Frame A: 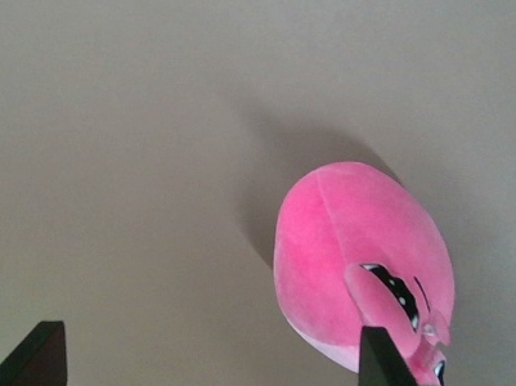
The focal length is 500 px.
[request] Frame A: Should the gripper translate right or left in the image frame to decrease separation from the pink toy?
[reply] Right.
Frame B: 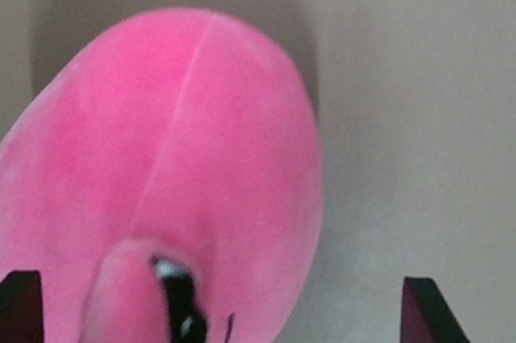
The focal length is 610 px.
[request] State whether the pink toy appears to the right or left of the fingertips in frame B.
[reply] Left.
